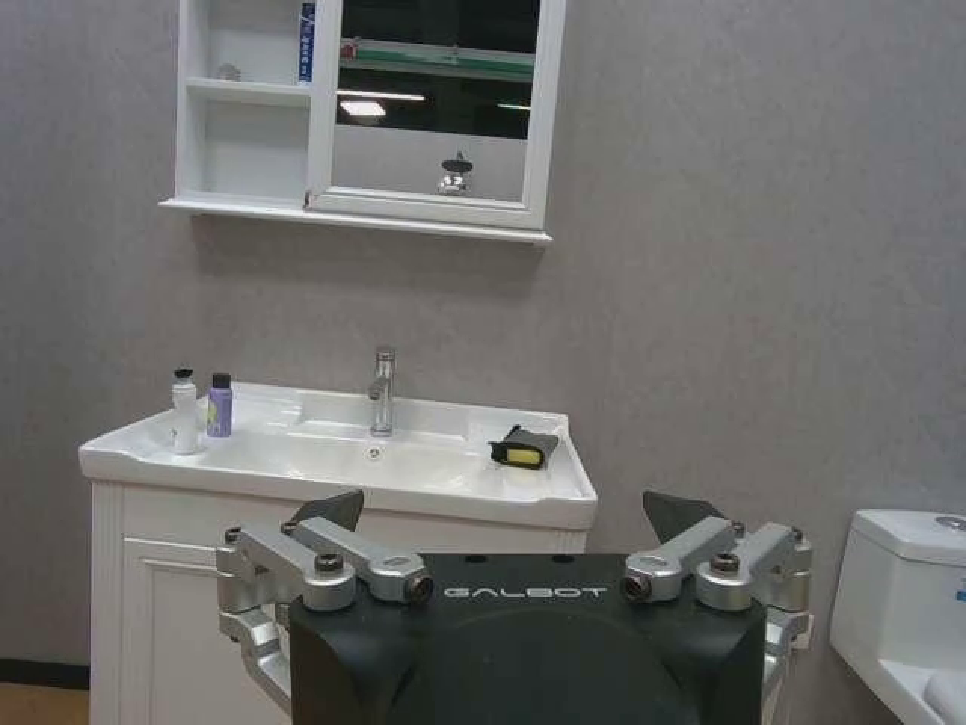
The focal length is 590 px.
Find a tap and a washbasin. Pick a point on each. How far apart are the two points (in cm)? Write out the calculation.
Tap: pixel (381, 391), depth: about 118.0 cm
Washbasin: pixel (299, 444), depth: about 124.2 cm
Offset across the image: about 21.6 cm
Depth offset = 124.2 - 118.0 = 6.2 cm
Straight-line distance = sqrt(offset across the image^2 + depth offset^2) = sqrt(21.6^2 + 6.2^2) = 22.5 cm
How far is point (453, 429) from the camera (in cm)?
133.1
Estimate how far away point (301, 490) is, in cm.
89.0
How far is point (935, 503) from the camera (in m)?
1.353
